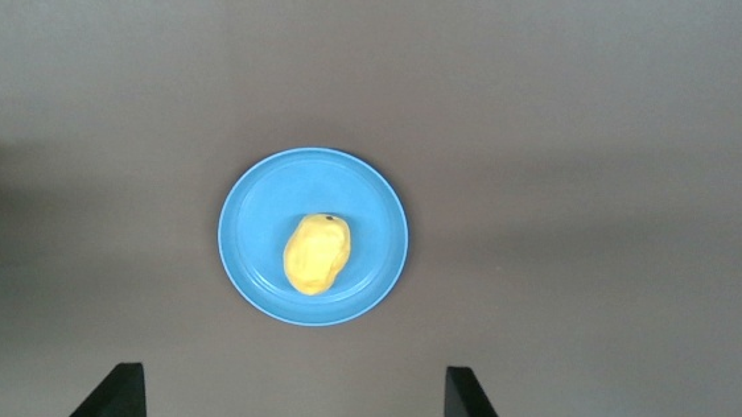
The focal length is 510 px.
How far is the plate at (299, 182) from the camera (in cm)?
54.0
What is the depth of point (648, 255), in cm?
55.0
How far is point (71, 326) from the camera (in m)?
0.59
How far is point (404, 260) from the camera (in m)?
0.54
